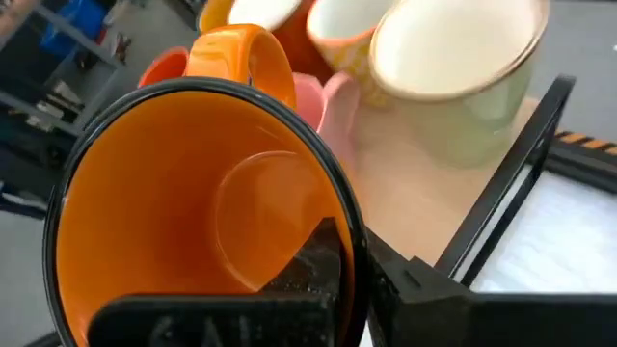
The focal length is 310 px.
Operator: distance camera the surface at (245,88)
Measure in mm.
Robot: 92 mm.
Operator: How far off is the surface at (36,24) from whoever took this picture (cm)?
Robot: 251.8 cm.
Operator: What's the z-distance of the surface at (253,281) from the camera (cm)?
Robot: 15.0 cm.
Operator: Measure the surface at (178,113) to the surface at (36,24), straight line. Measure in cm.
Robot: 346.7 cm.
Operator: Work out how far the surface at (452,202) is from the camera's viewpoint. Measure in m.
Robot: 0.257 m.
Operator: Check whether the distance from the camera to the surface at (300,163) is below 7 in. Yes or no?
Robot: Yes.
